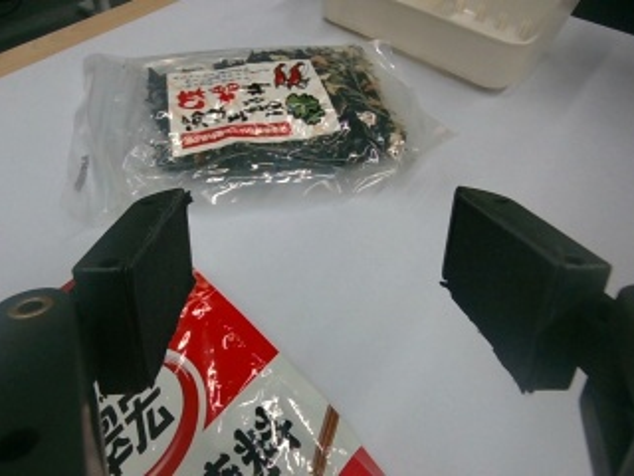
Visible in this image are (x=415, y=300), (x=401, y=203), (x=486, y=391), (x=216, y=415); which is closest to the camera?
(x=216, y=415)

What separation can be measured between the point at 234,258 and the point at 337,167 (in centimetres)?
9.7

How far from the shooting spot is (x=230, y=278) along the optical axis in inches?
10.06

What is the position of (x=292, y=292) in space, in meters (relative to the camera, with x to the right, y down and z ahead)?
(-0.015, 0.032, 0.254)

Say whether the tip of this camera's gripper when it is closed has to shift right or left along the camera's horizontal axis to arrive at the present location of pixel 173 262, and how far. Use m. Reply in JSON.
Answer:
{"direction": "left", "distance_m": 0.030}

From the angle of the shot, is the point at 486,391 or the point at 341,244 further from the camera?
the point at 341,244

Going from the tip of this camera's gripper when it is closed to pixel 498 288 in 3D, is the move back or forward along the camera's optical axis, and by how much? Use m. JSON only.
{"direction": "back", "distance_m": 0.017}

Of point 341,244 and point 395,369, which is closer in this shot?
point 395,369

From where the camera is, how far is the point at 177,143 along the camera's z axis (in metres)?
0.295

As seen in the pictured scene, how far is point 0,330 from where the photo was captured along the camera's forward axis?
6.4 cm

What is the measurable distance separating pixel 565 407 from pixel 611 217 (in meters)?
0.161

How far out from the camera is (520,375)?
0.086 m

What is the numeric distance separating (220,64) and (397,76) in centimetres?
15.7

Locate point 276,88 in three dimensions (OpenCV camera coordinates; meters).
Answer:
(-0.032, -0.117, 0.334)

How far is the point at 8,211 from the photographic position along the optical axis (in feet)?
0.882

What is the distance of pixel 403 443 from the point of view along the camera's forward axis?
20.9 centimetres

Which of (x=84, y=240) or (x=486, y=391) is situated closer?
(x=486, y=391)

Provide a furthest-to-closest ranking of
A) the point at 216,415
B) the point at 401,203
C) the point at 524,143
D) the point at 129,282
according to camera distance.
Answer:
the point at 524,143, the point at 401,203, the point at 216,415, the point at 129,282

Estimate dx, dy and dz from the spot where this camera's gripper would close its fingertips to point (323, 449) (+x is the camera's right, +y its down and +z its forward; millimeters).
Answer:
(5, 100, 86)

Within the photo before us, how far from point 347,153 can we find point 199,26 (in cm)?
25.3

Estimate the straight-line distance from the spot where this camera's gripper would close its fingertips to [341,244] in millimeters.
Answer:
173

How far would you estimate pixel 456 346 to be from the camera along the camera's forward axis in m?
0.244

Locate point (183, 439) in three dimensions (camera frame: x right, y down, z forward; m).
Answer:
(-0.060, 0.091, 0.189)

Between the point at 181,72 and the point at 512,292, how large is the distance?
33.6cm

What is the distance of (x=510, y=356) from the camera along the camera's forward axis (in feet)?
0.290

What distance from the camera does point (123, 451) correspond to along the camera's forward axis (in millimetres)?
184

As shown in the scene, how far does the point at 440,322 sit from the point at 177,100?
245 millimetres
